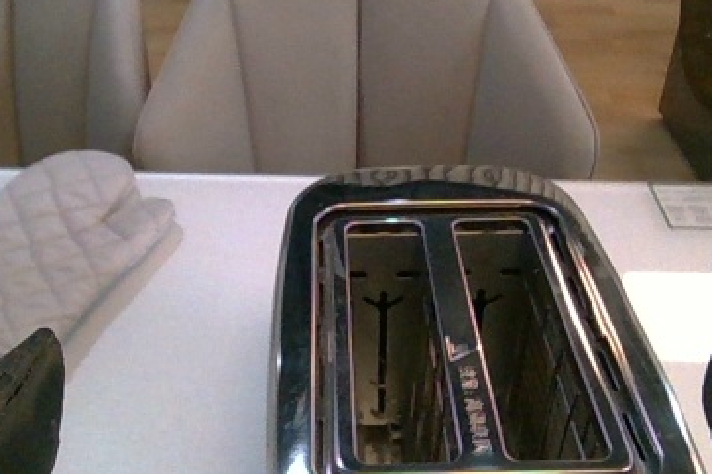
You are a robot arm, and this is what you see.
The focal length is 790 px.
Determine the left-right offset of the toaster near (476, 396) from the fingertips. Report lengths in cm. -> 5.4 centimetres to the right
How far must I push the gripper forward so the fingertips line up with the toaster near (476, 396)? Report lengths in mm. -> approximately 151 millimetres
